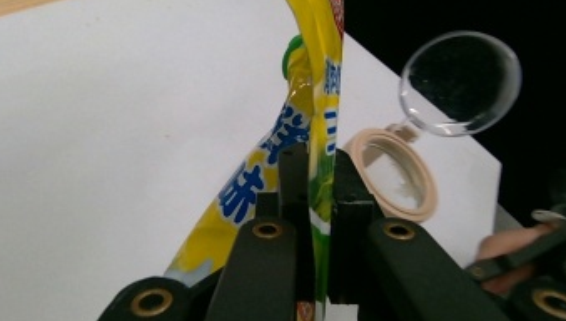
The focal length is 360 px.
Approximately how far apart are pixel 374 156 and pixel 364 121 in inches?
6.13

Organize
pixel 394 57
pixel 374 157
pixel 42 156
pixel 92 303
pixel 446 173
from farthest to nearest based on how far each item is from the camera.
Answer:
pixel 394 57 → pixel 446 173 → pixel 374 157 → pixel 42 156 → pixel 92 303

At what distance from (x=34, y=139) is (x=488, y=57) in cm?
32.4

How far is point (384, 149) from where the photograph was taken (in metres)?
0.296

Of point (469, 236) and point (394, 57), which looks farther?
point (394, 57)

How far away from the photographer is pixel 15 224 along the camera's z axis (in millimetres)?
216

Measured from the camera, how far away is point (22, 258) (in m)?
0.209

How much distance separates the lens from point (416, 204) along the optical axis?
0.275 m

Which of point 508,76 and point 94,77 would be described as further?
point 94,77

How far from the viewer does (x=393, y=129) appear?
0.304 m

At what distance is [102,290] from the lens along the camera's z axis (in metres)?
0.219

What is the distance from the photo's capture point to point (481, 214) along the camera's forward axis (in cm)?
45.2

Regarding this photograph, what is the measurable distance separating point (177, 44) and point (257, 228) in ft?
1.110

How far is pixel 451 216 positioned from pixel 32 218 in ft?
1.337

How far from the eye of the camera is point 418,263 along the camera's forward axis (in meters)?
0.065

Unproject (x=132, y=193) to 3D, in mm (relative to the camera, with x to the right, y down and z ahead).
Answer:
(-111, 24, 263)

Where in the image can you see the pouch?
[313, 94]

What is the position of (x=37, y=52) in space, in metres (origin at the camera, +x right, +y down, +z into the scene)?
(-0.200, -0.088, 0.290)
